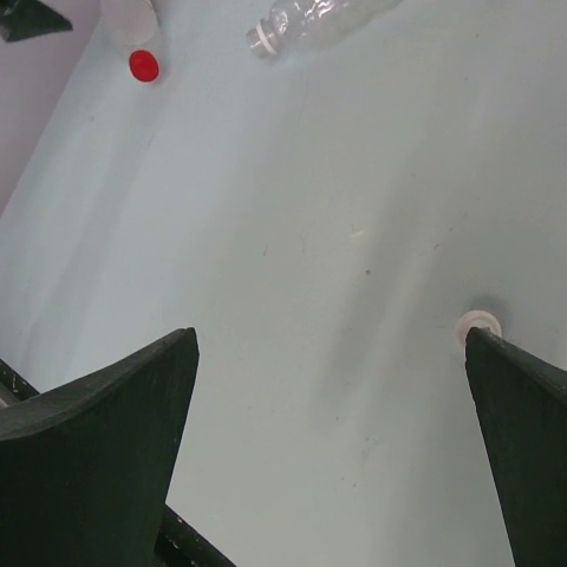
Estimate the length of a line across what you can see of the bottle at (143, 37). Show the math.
Actual size: about 5.9 cm
Edges: (114, 43), (160, 34)
Apparent size = sqrt((160 - 114)^2 + (43 - 34)^2) = 47 px
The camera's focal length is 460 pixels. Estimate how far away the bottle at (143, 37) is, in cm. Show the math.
Distance from the camera = focal length * actual size / apparent size = 460 * 5.9 / 47 = 57.7 cm
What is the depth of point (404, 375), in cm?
33.1
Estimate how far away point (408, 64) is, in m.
0.40
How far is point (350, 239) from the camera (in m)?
0.38
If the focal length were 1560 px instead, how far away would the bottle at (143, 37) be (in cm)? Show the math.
Distance from the camera = focal length * actual size / apparent size = 1560 * 5.9 / 47 = 195.8 cm
